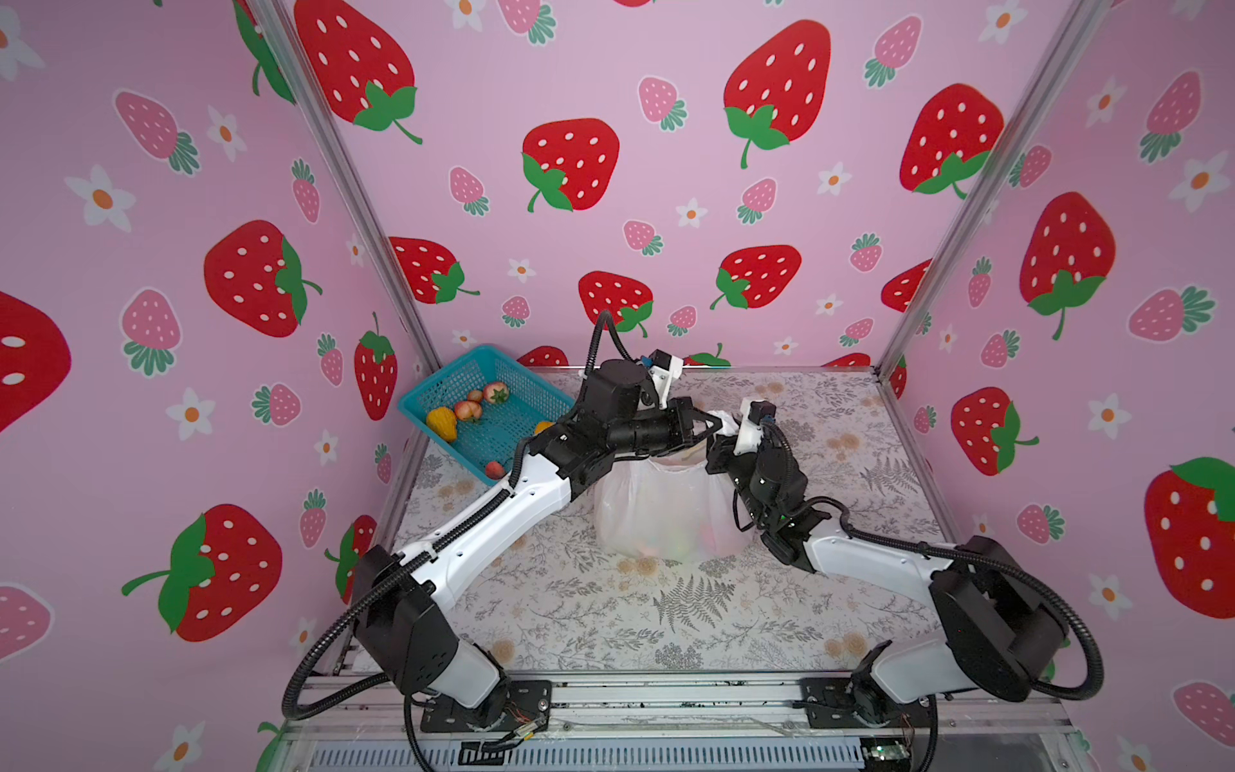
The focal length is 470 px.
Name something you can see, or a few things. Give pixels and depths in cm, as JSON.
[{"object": "aluminium base rail frame", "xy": [594, 725], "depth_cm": 74.0}, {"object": "red fake apple", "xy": [467, 410], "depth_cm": 108.9}, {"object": "yellow fake lemon", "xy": [443, 420], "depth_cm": 106.8}]
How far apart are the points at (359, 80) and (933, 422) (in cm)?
130.8
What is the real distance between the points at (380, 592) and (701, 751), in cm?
57.9
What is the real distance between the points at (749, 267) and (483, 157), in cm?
59.3
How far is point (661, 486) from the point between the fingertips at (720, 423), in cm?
14.6
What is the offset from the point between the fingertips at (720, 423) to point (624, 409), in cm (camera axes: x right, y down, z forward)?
-13.9, -2.0, -12.7
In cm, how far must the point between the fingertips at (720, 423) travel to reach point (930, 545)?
30.4
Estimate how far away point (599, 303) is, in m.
1.12
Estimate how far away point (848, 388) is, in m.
1.21
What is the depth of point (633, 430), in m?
0.61
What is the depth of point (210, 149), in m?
0.61
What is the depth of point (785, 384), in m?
1.22
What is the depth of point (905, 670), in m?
0.59
